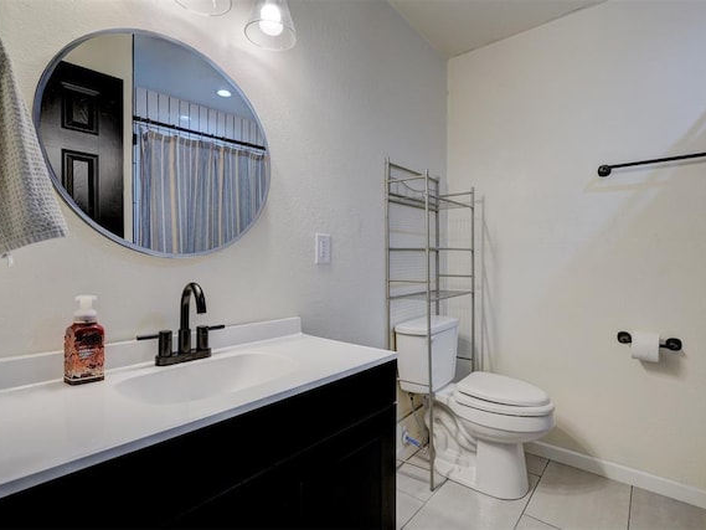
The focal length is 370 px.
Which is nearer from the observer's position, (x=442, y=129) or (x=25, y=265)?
(x=25, y=265)

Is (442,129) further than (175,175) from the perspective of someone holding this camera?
Yes

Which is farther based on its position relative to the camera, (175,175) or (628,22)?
(628,22)

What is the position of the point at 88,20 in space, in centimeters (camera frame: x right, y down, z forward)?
(-66, -61, 95)

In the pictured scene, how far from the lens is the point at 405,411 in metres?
2.01

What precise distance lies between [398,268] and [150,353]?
1.27m

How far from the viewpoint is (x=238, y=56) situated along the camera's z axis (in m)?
1.25

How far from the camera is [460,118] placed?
234 centimetres

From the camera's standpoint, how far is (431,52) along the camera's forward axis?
2.24 meters

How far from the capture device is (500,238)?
2.17 m

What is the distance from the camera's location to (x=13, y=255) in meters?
0.86

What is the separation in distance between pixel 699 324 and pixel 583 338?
18.5 inches

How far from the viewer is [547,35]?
2.01m

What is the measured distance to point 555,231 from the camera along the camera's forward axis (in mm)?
1976

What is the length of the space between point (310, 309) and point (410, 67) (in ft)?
4.94

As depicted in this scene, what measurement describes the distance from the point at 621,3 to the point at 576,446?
7.51 ft

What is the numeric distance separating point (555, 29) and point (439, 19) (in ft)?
2.11

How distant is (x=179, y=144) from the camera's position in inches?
44.2

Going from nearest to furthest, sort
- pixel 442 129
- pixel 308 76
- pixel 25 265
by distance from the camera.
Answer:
pixel 25 265
pixel 308 76
pixel 442 129

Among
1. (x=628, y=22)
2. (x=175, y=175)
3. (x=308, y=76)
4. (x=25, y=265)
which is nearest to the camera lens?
(x=25, y=265)

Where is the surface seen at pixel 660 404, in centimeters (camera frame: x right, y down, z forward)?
(146, 66, 167)

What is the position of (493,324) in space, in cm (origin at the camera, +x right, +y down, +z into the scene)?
(86, 36, 220)

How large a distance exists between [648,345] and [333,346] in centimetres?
149
